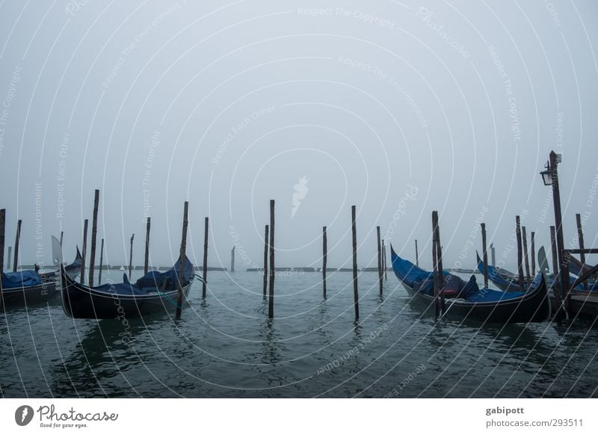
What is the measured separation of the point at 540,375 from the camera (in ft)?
20.2

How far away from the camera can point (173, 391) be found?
540cm

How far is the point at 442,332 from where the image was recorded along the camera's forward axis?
9930 millimetres

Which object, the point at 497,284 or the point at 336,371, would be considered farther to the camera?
the point at 497,284

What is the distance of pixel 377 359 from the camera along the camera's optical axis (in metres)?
7.16

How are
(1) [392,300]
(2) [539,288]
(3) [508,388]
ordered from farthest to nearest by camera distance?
(1) [392,300], (2) [539,288], (3) [508,388]

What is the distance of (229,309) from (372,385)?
1028cm

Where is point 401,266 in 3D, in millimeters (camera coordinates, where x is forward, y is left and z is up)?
(17094, -5624, -2679)

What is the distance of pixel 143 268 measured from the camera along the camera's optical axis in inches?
3083

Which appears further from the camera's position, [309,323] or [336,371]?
[309,323]

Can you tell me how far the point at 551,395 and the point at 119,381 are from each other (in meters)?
7.57

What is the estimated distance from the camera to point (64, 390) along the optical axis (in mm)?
5402

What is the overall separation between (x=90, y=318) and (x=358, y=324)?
8761 millimetres

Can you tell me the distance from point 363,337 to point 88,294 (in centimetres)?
837

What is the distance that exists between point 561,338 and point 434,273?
3747mm

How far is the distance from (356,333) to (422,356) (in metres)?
2.69

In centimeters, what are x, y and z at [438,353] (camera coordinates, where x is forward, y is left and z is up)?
(765, -342, -334)

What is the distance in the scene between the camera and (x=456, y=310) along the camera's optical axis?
38.0 feet

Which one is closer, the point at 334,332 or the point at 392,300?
the point at 334,332

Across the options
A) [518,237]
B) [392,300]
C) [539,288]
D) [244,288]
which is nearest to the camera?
[539,288]

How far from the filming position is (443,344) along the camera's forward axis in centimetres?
848

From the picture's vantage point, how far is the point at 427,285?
44.3 ft

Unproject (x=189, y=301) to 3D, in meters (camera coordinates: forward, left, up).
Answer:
(17.06, 5.98, -4.59)
